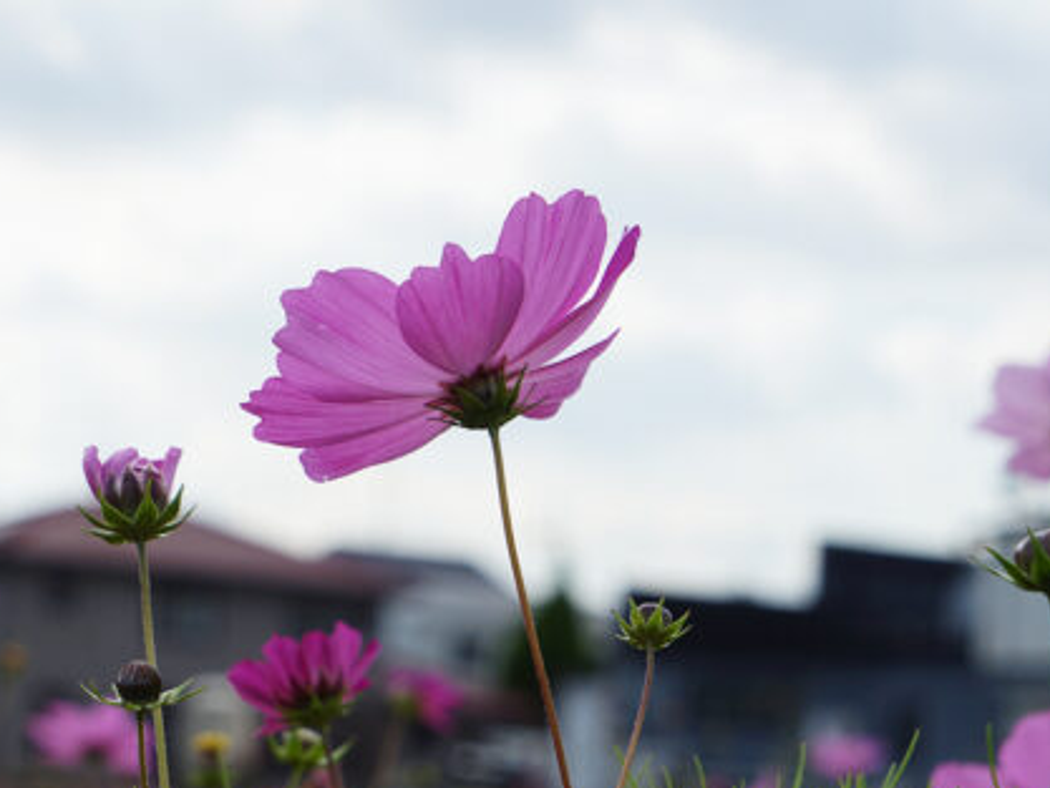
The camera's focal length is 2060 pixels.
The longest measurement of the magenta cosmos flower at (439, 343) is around 0.080 m.
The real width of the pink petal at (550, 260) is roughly 0.019 m.
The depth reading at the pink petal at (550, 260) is 0.387 m.
